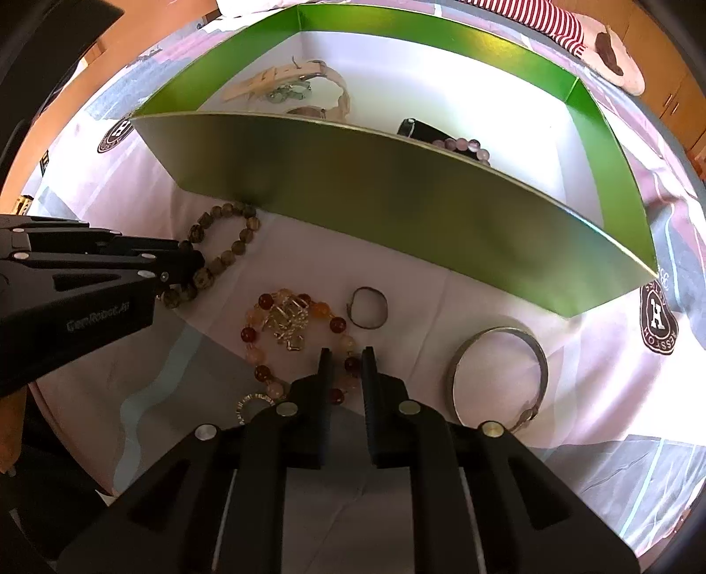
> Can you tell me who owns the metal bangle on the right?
No, I can't tell who owns it.
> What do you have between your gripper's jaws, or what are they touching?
My jaws are around one side of a beaded bracelet, though I can't be sure they're gripping it yet.
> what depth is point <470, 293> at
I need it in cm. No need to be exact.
13
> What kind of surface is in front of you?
It's a surface covered with a pale pink, grey and blue patterned cloth.
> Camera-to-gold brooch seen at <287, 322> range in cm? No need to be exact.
13
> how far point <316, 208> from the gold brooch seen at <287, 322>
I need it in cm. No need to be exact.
6
